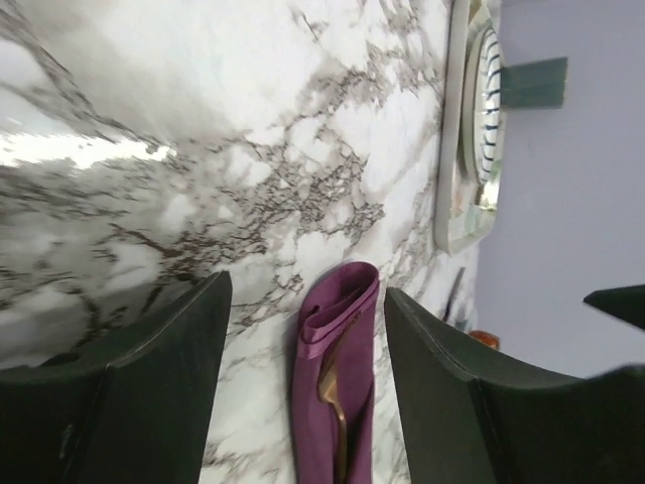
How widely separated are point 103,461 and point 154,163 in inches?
3.53

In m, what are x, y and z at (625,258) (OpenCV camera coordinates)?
(0.562, 0.022, 0.731)

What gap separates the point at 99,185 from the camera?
11.2cm

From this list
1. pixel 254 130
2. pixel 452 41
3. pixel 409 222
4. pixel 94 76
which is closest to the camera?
pixel 94 76

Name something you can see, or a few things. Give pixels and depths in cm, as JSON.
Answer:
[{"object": "case", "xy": [338, 404], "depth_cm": 24.4}]

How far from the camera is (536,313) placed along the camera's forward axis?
81.1 centimetres

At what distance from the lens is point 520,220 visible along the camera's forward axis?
806mm

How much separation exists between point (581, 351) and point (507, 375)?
88.2 centimetres

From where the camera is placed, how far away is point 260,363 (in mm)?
191

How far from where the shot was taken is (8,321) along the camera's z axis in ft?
0.317

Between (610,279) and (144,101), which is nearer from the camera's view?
(144,101)

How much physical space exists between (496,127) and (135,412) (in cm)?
66.7

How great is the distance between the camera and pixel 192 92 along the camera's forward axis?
5.38 inches

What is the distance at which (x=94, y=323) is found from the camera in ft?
0.379

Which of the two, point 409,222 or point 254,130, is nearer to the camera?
point 254,130

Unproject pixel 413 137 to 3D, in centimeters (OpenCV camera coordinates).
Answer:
(8.0, -9.8, 35.5)

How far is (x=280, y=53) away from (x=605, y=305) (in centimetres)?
28.1

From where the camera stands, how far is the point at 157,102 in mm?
125
